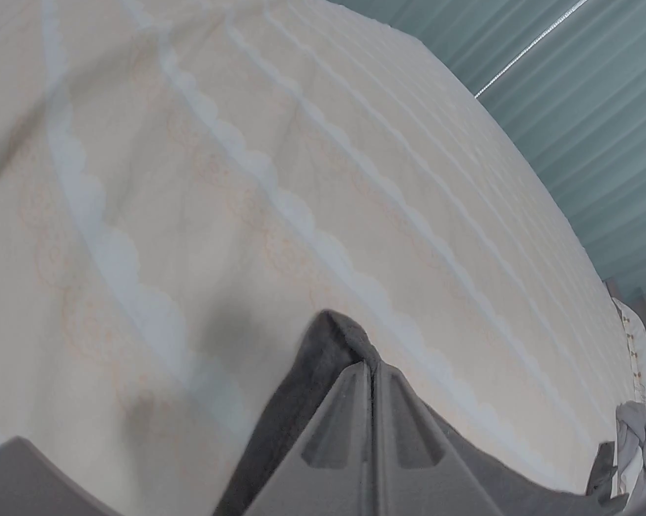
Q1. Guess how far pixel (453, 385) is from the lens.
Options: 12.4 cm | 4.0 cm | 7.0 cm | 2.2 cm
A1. 12.4 cm

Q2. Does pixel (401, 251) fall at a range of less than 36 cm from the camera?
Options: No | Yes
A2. Yes

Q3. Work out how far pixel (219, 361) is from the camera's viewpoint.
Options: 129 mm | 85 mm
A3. 85 mm

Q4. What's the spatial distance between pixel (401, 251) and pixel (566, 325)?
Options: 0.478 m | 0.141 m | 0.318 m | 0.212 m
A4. 0.318 m

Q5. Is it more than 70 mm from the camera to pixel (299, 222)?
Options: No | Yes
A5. Yes

